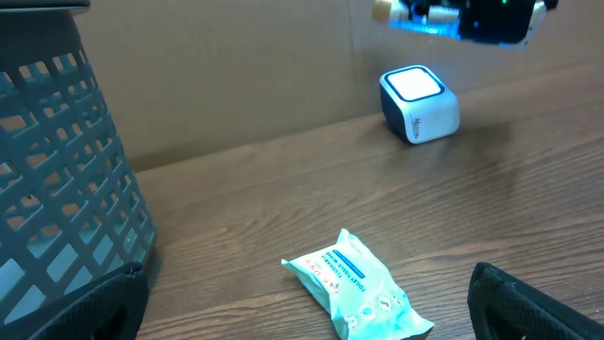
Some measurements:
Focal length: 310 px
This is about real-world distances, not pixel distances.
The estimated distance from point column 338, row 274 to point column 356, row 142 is 31 centimeters.
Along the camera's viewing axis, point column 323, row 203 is 40 centimeters out.
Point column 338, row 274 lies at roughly 26 centimeters from the camera.
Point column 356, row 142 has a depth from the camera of 53 centimeters.
